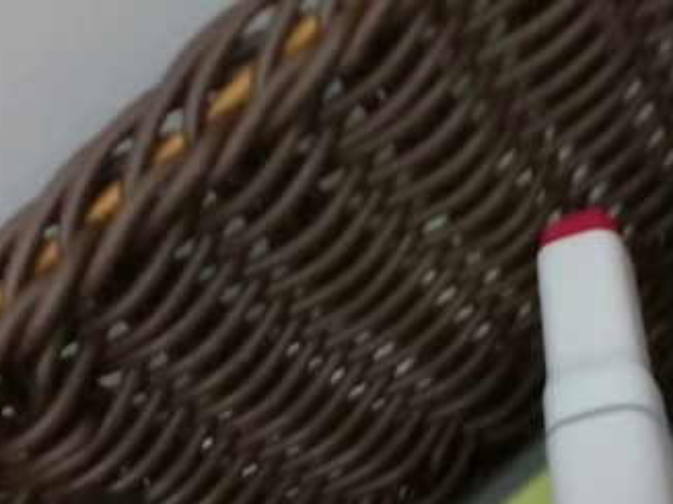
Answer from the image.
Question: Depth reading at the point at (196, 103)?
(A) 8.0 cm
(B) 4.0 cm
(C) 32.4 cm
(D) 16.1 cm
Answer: (D) 16.1 cm

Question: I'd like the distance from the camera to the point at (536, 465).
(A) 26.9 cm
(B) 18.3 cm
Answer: (B) 18.3 cm

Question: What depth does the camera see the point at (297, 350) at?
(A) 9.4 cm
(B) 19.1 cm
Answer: (B) 19.1 cm

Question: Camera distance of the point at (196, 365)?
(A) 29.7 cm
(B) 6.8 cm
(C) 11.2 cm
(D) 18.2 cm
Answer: (D) 18.2 cm

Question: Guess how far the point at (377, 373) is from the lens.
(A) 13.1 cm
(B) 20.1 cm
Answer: (B) 20.1 cm

